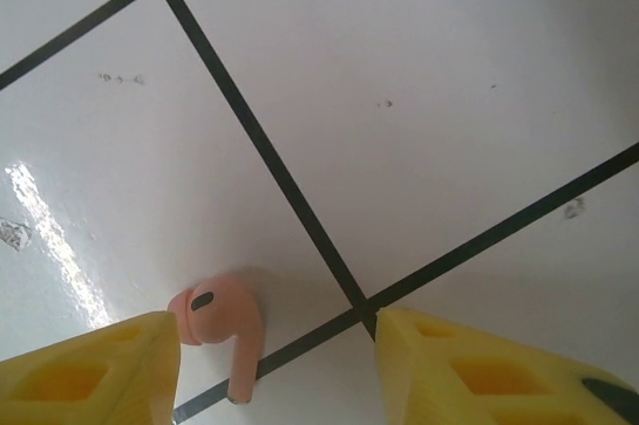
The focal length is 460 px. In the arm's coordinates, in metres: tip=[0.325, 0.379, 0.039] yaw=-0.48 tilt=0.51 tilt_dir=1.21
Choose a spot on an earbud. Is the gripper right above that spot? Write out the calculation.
Earbud: at (218, 310)
Going straight down, the gripper lands at: (282, 304)
Gap right in the image ~ -0.016 m
Gap up in the image ~ 0.000 m
Image right, in the arm's axes = (cos(yaw), sin(yaw)) = (cos(-0.48), sin(-0.48)) = (0.887, -0.462)
Image up, in the arm's axes = (-sin(yaw), cos(yaw)) = (0.462, 0.887)
Move = gap right * image right + gap up * image up = -0.016 * (0.887, -0.462) + 0.000 * (0.462, 0.887) = (-0.014, 0.007) m
Goal = tip + move = (0.325, 0.379) + (-0.014, 0.007) = (0.311, 0.386) m
Distance to move = sqrt((-0.014)**2 + 0.007**2) = 0.016 m
Lined up (within 0.02 m)? 0.016 < 0.02, so yes
